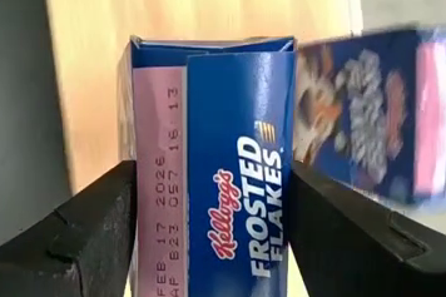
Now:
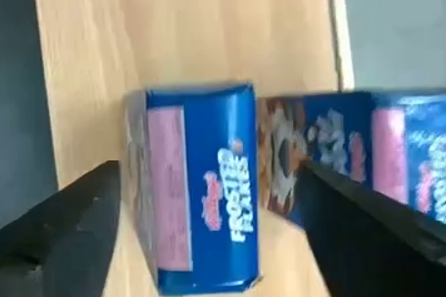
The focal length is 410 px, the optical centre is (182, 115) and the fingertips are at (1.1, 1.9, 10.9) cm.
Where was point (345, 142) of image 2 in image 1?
[381, 82]
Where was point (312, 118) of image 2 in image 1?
[341, 62]
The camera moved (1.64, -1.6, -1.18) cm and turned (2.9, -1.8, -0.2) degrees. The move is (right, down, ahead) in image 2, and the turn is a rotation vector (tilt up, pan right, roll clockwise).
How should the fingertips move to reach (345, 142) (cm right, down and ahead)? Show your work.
Same point in image 1: (381, 82)
Lens distortion: small
Corrected for the turn = (381, 82) rotated by (-2.9, 1.8, 0.2) degrees = (397, 103)
Parallax in x = 397 - 345 = 52 px
Pixels from centre = 397 - 182 = 215 px
Depth = (focal length * move right - pixels from centre * move ahead) / parallax = (410 * 1.64 - 215 * (-1.18)) / 52 = (672.4 - (-253.7)) / 52 = 926.1 / 52 = 17.8 cm
Right of the camera = (x - centre x) * depth / focal length = (345 - 182) * 17.8 / 410 = 7.1 cm
Down from the camera = (y - centre y) * depth / focal length = (142 - 115) * 17.8 / 410 = 1.2 cm
From the fingertips = (right, down, depth) - fingertips = (7.1, 1.2, 17.8) - (1.1, 1.9, 10.9) = (6.0, -0.7, 6.9) cm
Between the fingers? no
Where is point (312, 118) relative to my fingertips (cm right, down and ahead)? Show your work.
Same point in image 1: (341, 62)
Lens distortion: small
Corrected for the turn = (341, 62) rotated by (-2.9, 1.8, 0.2) degrees = (355, 83)
Parallax in x = 355 - 312 = 43 px
Pixels from centre = 355 - 182 = 173 px
Depth = (focal length * move right - pixels from centre * move ahead) / parallax = (410 * 1.64 - 173 * (-1.18)) / 43 = (672.4 - (-204.14)) / 43 = 876.54 / 43 = 20.4 cm
Right of the camera = (x - centre x) * depth / focal length = (312 - 182) * 20.4 / 410 = 6.5 cm
Down from the camera = (y - centre y) * depth / focal length = (118 - 115) * 20.4 / 410 = 0.1 cm
From the fingertips = (right, down, depth) - fingertips = (6.5, 0.1, 20.4) - (1.1, 1.9, 10.9) = (5.4, -1.8, 9.5) cm
Between the fingers? no
